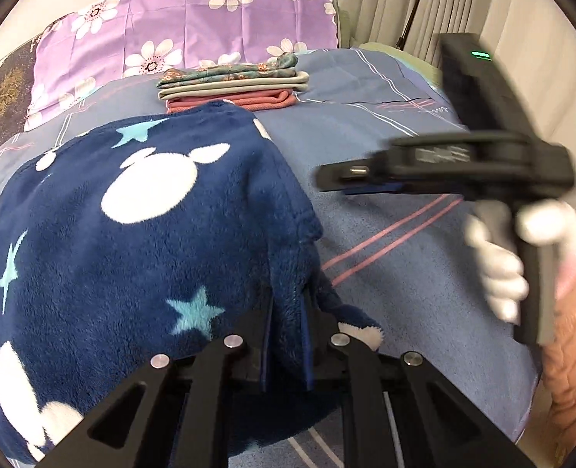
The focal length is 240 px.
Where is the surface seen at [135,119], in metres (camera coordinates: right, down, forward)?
(-0.161, -0.121, 0.193)

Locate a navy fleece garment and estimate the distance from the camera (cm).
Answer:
[142, 230], 10.9 cm

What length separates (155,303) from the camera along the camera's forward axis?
91 mm

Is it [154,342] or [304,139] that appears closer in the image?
[154,342]

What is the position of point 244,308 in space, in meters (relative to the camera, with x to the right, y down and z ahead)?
(-0.020, 0.035, 0.106)

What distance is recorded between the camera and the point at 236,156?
0.153 m

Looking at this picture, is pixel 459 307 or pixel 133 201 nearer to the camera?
pixel 133 201

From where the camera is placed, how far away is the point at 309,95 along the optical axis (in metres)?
0.531

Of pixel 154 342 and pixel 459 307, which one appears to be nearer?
pixel 154 342

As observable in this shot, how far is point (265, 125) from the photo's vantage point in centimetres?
28.4

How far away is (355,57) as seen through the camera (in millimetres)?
592

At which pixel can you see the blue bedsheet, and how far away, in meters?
(405, 262), 0.186 meters

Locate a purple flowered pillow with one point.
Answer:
(197, 25)

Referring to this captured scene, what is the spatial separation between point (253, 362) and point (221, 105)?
24.3 centimetres

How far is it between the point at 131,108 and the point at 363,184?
0.542 metres

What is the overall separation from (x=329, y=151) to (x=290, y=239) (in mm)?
167

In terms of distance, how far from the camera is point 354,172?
14.0 centimetres

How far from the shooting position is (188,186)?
0.132 metres

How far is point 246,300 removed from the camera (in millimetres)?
108

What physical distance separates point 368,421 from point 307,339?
0.040 meters
